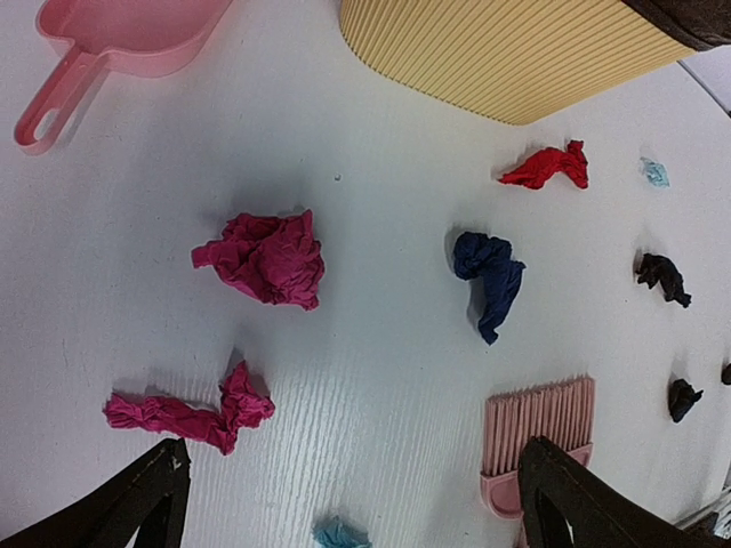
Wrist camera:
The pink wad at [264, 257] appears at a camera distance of 21cm.
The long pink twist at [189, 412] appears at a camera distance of 20cm.
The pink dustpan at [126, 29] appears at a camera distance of 21cm.
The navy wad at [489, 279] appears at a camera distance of 25cm.
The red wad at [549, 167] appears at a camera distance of 28cm.
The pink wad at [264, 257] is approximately 7cm in width.
